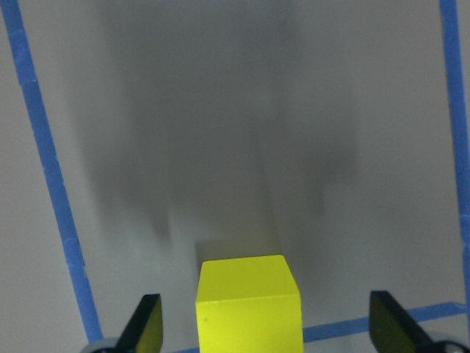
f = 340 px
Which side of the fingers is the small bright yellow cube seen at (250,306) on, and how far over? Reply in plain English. Around 0.006 m to the left.
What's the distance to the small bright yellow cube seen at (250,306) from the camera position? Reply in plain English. It's roughly 0.159 m from the lens.
